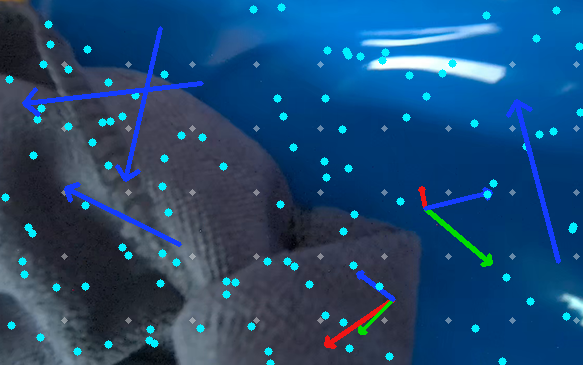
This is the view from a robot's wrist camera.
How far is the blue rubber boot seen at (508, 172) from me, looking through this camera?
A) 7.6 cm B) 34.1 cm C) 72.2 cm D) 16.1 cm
A) 7.6 cm
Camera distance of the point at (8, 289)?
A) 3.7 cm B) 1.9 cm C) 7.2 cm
C) 7.2 cm
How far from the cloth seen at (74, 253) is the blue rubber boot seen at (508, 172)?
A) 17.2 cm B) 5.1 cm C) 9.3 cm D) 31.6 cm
C) 9.3 cm
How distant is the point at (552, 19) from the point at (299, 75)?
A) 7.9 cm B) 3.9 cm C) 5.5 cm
C) 5.5 cm
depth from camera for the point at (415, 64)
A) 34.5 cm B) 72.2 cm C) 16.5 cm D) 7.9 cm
D) 7.9 cm
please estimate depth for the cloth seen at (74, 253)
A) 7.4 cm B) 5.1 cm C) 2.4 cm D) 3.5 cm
A) 7.4 cm
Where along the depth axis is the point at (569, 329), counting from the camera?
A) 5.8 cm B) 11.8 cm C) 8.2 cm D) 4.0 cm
C) 8.2 cm
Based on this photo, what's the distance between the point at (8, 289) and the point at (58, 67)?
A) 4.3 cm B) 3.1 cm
A) 4.3 cm
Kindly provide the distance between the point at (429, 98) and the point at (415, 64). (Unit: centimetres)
0.8 cm
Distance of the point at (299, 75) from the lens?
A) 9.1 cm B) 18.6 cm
A) 9.1 cm
